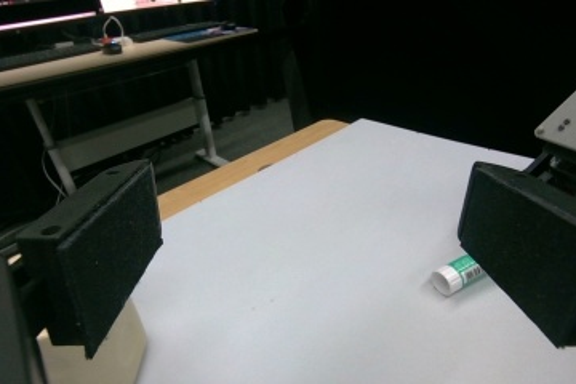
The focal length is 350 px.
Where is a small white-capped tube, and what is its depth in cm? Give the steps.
Pixel: (455, 276)
Edges: (449, 262), (464, 287)
Span in the image = sqrt((464 - 449)**2 + (287 - 262)**2) = 29 px
True span ~ 2.6 cm
Distance from the camera = focal length * true span / span in the image = 350 * 2.6 / 29 = 31.4 cm
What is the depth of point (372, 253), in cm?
38.9
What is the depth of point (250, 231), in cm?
44.4
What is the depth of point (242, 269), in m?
0.387
